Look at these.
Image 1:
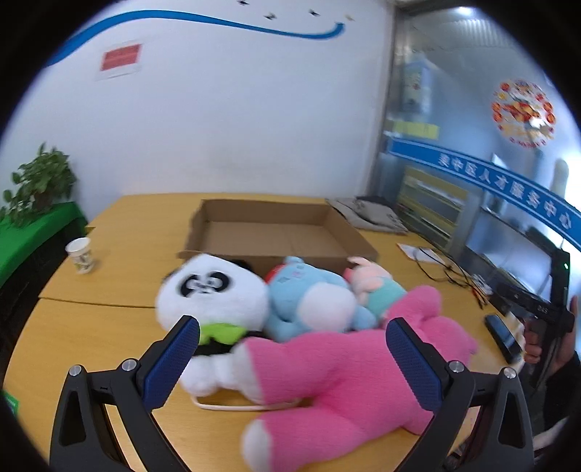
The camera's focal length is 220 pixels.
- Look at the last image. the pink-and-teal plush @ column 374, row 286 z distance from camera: 37.8 centimetres
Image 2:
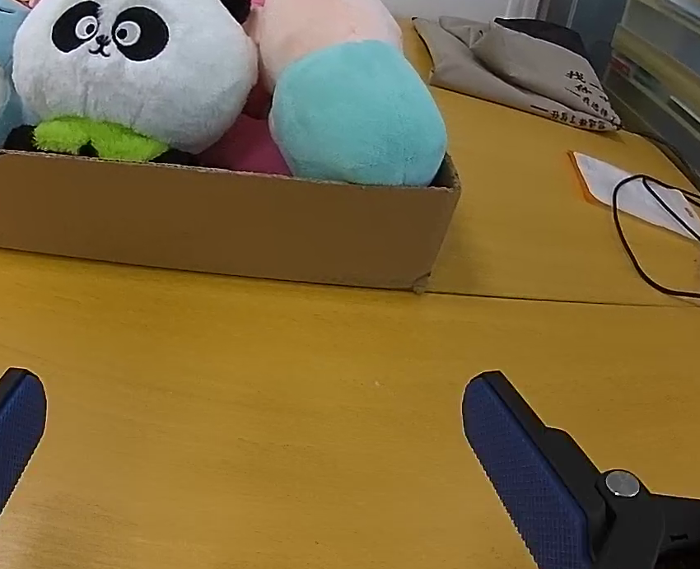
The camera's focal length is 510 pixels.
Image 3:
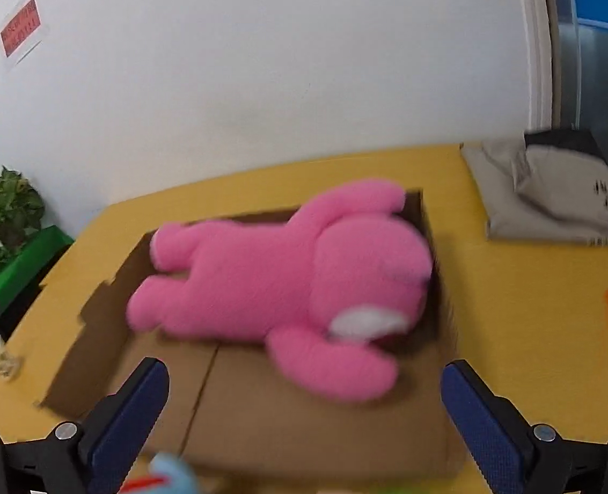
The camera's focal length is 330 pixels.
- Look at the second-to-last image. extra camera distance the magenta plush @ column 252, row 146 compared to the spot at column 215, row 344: 6.6 centimetres
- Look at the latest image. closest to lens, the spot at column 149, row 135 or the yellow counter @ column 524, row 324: the yellow counter @ column 524, row 324
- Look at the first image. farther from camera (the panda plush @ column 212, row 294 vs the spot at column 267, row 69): the spot at column 267, row 69
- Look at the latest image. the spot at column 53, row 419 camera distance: 33.1 centimetres
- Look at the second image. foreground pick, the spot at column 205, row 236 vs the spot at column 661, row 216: the spot at column 205, row 236
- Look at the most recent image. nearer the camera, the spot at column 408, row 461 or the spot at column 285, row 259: the spot at column 408, row 461
